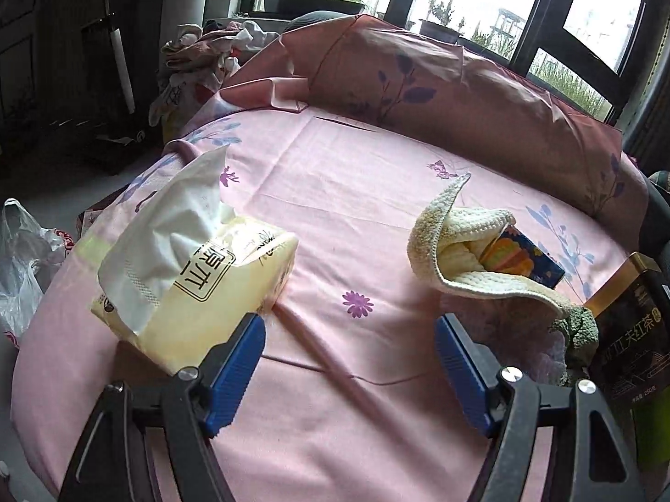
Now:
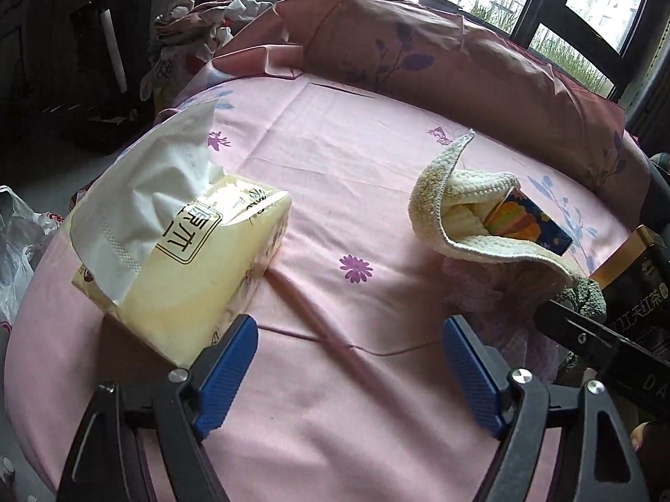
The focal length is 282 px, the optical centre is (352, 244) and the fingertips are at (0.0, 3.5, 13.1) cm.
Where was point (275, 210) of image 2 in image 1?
[283, 251]
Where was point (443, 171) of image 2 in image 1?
[440, 213]
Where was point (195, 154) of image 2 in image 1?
[208, 196]
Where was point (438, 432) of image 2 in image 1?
[433, 456]
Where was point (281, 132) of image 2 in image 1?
[287, 169]
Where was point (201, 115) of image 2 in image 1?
[214, 158]
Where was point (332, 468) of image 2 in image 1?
[334, 487]
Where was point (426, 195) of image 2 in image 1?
[423, 237]
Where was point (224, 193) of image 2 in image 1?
[236, 235]
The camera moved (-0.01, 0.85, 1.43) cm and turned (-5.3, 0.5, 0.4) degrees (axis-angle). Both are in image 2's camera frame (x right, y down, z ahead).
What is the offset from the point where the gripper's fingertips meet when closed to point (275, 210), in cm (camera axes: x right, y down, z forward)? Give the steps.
In image 1: (283, 251)
Lens distortion: too large to triangulate
Depth ≈ 16.0 cm
Right of the camera = (x - centre x) · depth / focal length = (275 - 352) · 16.0 / 282 = -4.4 cm
Down from the camera = (y - centre y) · depth / focal length = (210 - 244) · 16.0 / 282 = -1.9 cm
Offset = (right, down, depth) - fingertips = (-4.4, -1.9, 16.0) - (0.0, 3.5, 13.1) = (-4.4, -5.4, 2.9) cm
Between the fingers? no
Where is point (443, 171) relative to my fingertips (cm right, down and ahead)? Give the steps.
In image 1: (440, 213)
Lens distortion: too large to triangulate
Depth ≈ 18.1 cm
Right of the camera ≈ 6.2 cm
Down from the camera ≈ -5.0 cm
Offset = (right, down, depth) - fingertips = (6.2, -5.0, 18.1) - (0.0, 3.5, 13.1) = (6.2, -8.5, 5.0) cm
Between the fingers? no
